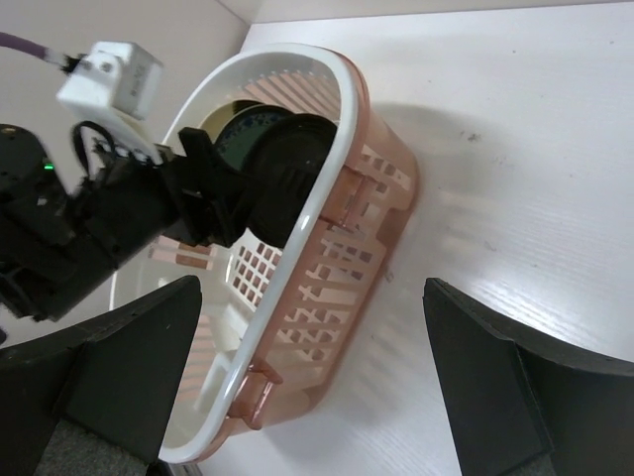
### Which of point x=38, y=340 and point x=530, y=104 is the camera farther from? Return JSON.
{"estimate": "point x=530, y=104"}

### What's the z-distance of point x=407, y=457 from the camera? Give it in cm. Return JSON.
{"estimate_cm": 36.5}

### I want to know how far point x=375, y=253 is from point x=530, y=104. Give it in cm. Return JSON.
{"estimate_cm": 20.8}

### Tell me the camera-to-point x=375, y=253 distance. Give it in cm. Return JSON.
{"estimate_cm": 39.8}

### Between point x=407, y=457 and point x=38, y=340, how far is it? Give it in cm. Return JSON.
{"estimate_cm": 36.5}

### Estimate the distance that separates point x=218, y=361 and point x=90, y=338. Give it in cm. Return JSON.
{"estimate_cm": 35.2}

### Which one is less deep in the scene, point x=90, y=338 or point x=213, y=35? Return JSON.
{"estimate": "point x=90, y=338"}

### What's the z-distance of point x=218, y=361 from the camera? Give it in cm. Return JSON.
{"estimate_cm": 41.3}

